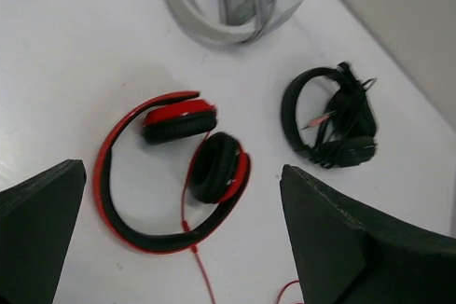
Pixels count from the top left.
Fingertips to the red ear cup at (189, 117), what's the distance? About 25.0 centimetres.
